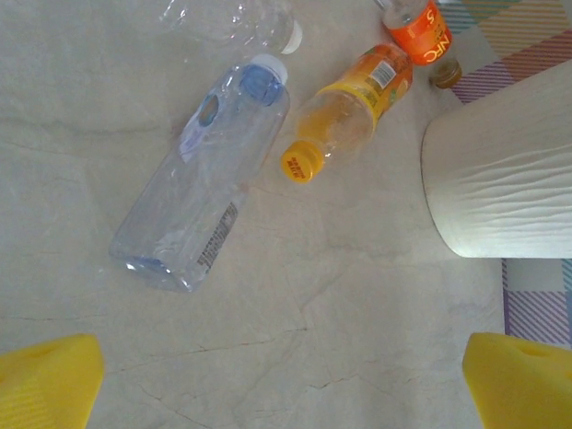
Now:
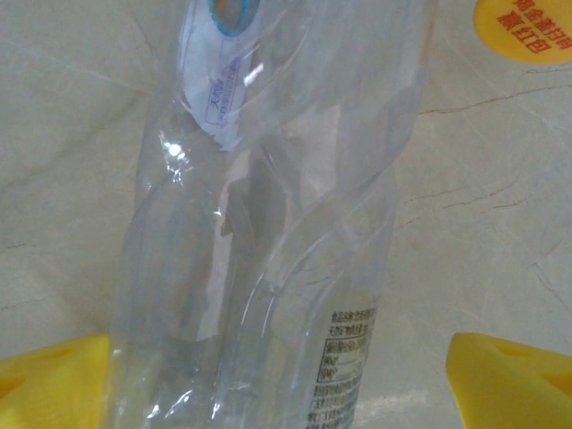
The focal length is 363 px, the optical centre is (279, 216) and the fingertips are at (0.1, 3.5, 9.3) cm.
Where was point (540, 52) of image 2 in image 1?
[296, 177]
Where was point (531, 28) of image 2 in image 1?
[295, 168]
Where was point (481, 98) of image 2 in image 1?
[277, 192]
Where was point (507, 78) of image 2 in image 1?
[287, 189]
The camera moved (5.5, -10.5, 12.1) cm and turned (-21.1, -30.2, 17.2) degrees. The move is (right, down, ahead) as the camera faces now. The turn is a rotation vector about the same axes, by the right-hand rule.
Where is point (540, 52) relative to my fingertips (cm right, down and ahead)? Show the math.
In image 1: (296, 177)
Lens distortion: small
With the camera's turn undone = (296, 177) rotated by (21.1, 30.2, -17.2) degrees = (488, -35)
Disparity in y = -35 - 52 = -87 px
Pixels from centre = -35 - 216 = -251 px
Depth = (focal length · move down - pixels from centre · move ahead) / disparity = (363 · (-10.5) - (-251) · 12.1) / (-87) = (-3811.5 - (-3037.1)) / (-87) = -774.4 / (-87) = 8.9 cm
Right of the camera = (x - centre x) · depth / focal length = (540 - 279) · 8.9 / 363 = 6.4 cm
Down from the camera = (y - centre y) · depth / focal length = (52 - 216) · 8.9 / 363 = -4.0 cm
From the fingertips = (right, down, depth) - fingertips = (6.4, -4.0, 8.9) - (0.1, 3.5, 9.3) = (6.3, -7.5, -0.4) cm
Between the fingers? no
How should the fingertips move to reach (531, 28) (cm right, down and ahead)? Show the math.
In image 1: (295, 168)
Lens distortion: small
With the camera's turn undone = (295, 168) rotated by (21.1, 30.2, -17.2) degrees = (483, -48)
Disparity in y = -48 - 28 = -76 px
Pixels from centre = -48 - 216 = -264 px
Depth = (focal length · move down - pixels from centre · move ahead) / disparity = (363 · (-10.5) - (-264) · 12.1) / (-76) = (-3811.5 - (-3194.4)) / (-76) = -617.1 / (-76) = 8.1 cm
Right of the camera = (x - centre x) · depth / focal length = (531 - 279) · 8.1 / 363 = 5.6 cm
Down from the camera = (y - centre y) · depth / focal length = (28 - 216) · 8.1 / 363 = -4.2 cm
From the fingertips = (right, down, depth) - fingertips = (5.6, -4.2, 8.1) - (0.1, 3.5, 9.3) = (5.5, -7.7, -1.2) cm
Between the fingers? no
